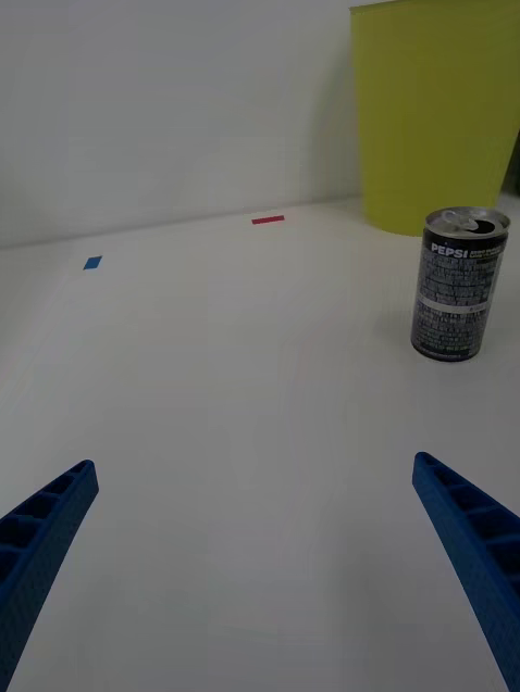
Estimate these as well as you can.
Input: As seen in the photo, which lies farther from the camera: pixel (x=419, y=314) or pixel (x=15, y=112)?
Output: Pixel (x=15, y=112).
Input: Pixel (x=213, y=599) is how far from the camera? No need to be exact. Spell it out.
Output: Two hundred millimetres.
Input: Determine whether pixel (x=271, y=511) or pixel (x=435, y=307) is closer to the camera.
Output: Pixel (x=271, y=511).
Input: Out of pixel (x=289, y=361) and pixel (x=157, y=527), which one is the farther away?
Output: Pixel (x=289, y=361).
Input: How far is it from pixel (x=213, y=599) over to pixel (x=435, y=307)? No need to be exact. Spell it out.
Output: Two hundred thirty-two millimetres.
